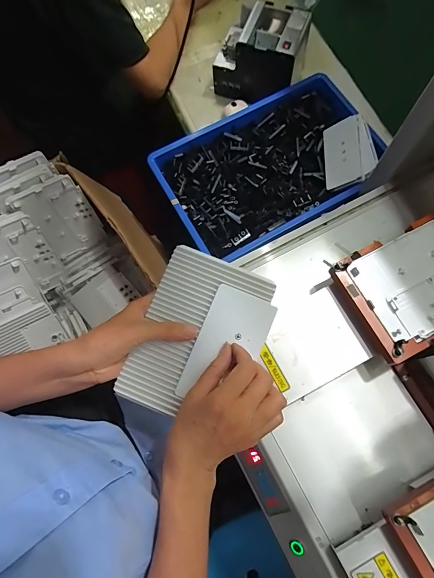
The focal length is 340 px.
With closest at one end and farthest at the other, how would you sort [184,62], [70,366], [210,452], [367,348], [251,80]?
[210,452] < [70,366] < [367,348] < [251,80] < [184,62]

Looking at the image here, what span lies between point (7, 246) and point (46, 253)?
0.077 metres

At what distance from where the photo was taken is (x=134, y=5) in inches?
39.00

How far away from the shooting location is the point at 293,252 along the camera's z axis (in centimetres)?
56.2

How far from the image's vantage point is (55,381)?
361 mm

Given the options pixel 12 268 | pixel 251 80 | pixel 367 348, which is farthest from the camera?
pixel 251 80

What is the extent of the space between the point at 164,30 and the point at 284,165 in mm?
502

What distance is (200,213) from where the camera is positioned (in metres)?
0.713

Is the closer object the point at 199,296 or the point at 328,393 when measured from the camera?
the point at 199,296

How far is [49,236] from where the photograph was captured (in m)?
0.774

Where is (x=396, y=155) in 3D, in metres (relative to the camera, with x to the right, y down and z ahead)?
(0.280, -0.206, 0.535)

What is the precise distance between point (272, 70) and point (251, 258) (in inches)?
18.05

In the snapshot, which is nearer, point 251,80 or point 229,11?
point 251,80

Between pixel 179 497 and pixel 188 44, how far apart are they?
1042 millimetres

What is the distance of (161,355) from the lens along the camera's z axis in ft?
1.254

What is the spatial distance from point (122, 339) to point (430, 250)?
43.5 cm

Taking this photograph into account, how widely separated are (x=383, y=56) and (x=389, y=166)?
0.804 meters

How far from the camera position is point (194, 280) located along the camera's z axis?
394 millimetres

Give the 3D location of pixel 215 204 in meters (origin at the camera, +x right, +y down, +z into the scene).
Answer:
(-0.002, -0.175, 0.725)

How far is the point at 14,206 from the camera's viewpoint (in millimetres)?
684

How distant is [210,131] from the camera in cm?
73.8

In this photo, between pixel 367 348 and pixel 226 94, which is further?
pixel 226 94

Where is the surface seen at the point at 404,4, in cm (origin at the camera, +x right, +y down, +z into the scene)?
(53.6, -80.8, 100.1)
